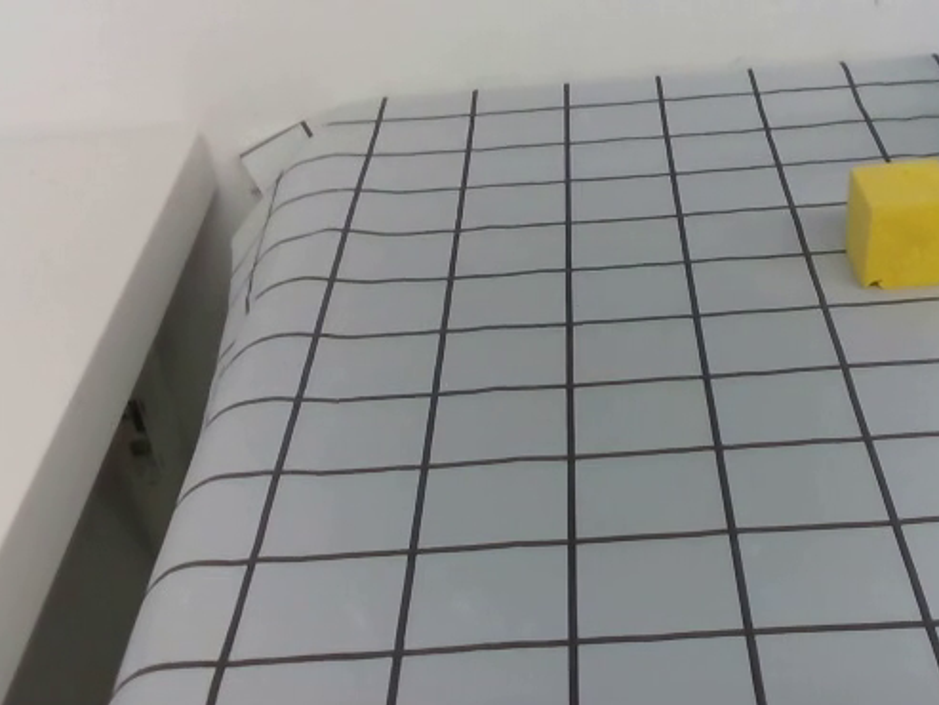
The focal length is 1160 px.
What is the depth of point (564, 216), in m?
0.54
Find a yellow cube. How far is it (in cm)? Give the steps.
Position in the image: (905, 204)
Opposite edges: (905, 162), (905, 286)
Span in the image = 286 - 162 = 124 px
True span ~ 4.9 cm
Depth = focal length * true span / span in the image = 1160 * 4.9 / 124 = 45.8 cm
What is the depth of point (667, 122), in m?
0.61
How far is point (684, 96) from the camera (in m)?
0.64
